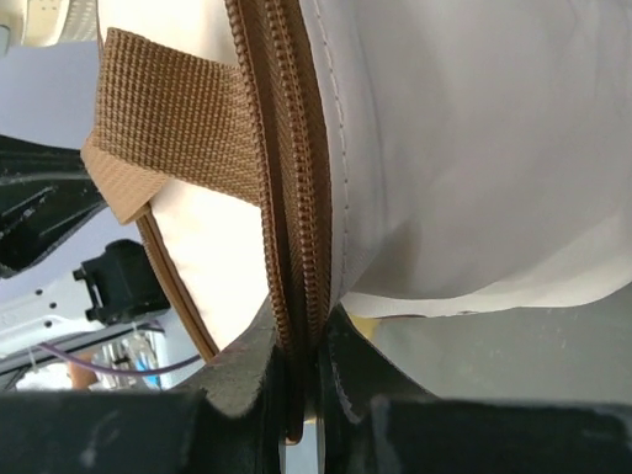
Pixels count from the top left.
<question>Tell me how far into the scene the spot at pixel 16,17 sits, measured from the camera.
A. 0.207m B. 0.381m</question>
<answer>B</answer>
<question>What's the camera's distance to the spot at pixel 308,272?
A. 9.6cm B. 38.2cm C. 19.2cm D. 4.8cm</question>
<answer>A</answer>
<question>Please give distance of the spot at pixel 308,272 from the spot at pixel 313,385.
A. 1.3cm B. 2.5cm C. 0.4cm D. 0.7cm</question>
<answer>B</answer>
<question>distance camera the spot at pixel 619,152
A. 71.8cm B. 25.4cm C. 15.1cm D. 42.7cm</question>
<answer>C</answer>
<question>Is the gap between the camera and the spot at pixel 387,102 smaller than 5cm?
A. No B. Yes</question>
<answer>A</answer>
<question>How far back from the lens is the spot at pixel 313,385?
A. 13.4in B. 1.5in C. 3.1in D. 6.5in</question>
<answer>C</answer>
